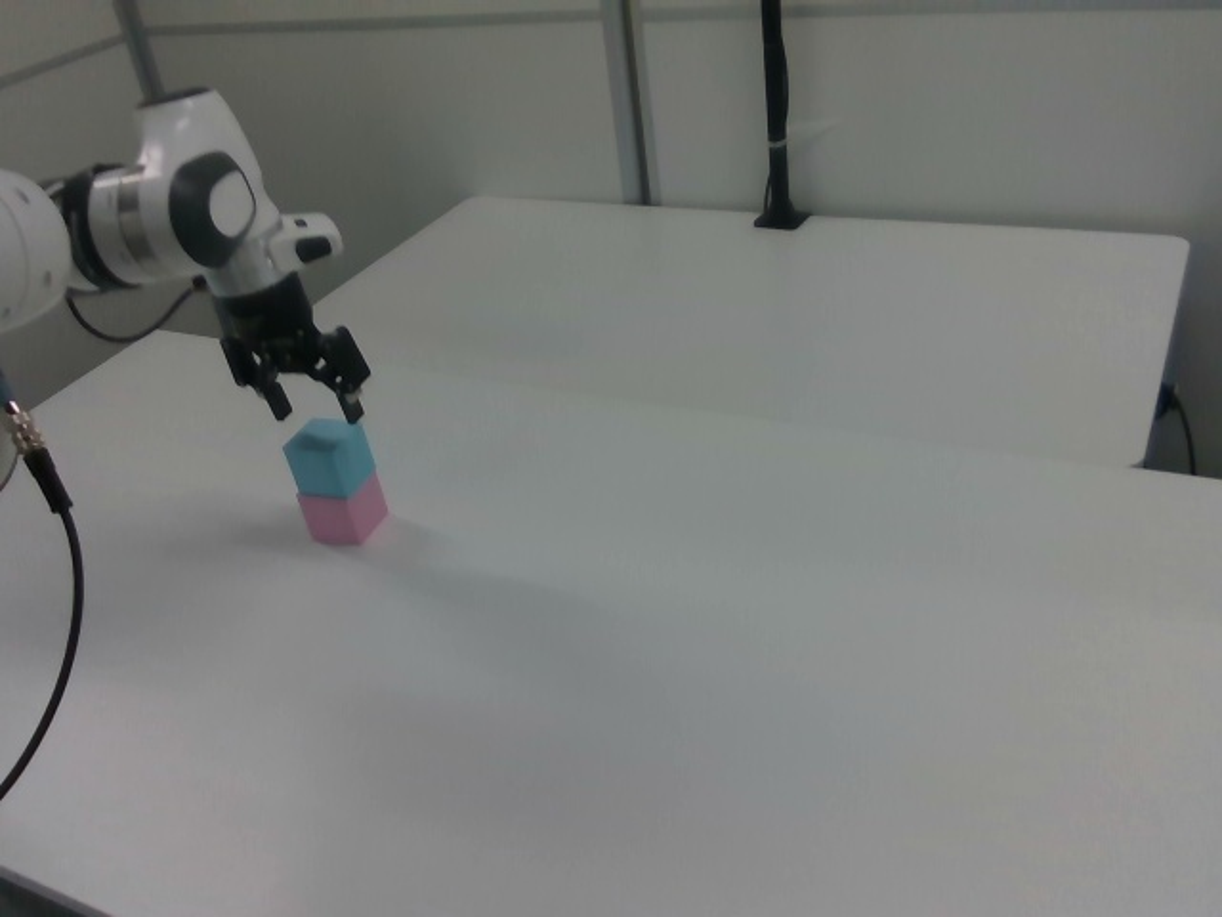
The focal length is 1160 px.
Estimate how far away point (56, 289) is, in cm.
75.4
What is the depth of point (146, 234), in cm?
93.2
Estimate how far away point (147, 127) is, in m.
0.967
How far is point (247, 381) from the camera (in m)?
1.187
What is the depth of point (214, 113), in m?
0.993
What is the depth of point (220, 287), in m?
1.066
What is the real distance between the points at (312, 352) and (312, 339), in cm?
1.3
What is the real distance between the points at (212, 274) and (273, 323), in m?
0.071
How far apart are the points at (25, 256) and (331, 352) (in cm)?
40.3
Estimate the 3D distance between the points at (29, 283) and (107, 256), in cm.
23.0
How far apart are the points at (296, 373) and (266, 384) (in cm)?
4.7
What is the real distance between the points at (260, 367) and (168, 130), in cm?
26.7
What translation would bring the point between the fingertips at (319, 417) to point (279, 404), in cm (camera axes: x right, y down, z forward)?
-4.3, -1.4, 0.7
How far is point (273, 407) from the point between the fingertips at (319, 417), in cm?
4.9
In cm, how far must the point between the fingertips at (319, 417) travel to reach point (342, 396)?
6.1
